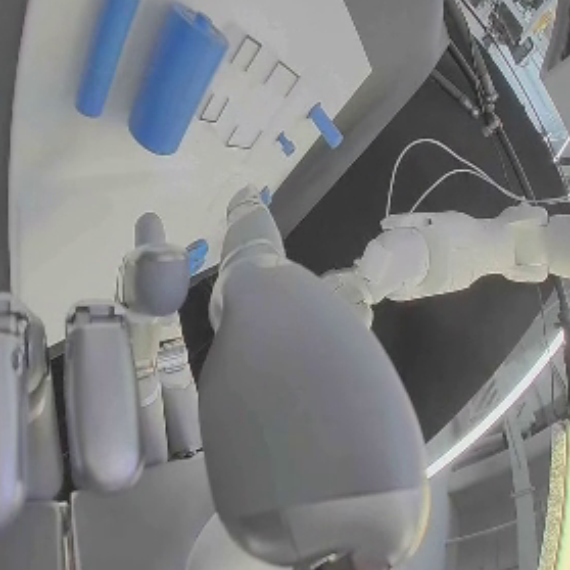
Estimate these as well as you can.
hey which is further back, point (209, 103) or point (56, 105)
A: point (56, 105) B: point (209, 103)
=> B
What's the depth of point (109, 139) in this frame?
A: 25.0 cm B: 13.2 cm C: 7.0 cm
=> B
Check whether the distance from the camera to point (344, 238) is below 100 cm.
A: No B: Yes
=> B
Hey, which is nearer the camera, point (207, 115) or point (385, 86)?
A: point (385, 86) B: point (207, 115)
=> B
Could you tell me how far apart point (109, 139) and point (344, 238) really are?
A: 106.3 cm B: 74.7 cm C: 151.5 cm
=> B
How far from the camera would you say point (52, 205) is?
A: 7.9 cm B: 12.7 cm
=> B
